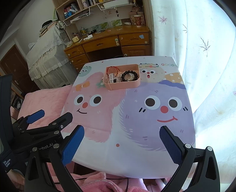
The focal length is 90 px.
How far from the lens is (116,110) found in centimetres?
38.0

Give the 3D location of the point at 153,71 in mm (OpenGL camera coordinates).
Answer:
(175, 168, -458)

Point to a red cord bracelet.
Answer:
(112,69)

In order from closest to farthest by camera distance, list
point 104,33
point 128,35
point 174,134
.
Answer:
point 174,134, point 128,35, point 104,33

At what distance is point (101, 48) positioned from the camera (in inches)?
38.35

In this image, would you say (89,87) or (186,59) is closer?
(186,59)

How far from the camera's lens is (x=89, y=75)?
55.5 cm

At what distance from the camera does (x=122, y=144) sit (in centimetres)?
30.3

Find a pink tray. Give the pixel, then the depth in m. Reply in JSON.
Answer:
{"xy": [122, 86], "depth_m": 0.418}

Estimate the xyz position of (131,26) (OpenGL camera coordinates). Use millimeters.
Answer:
(126, 962, -871)

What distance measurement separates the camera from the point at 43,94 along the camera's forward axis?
2.720ft

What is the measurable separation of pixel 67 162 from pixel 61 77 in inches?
69.96

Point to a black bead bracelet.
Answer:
(130, 75)

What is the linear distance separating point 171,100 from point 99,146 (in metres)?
0.353

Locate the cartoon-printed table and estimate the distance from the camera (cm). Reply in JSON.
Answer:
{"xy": [133, 118], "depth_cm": 34.7}

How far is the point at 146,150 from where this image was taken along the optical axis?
0.901 ft

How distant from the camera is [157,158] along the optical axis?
250 mm

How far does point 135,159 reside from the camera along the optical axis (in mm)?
266

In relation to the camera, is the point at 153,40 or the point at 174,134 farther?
the point at 153,40

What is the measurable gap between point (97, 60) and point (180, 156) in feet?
5.009

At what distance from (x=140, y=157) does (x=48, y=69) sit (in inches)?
72.08
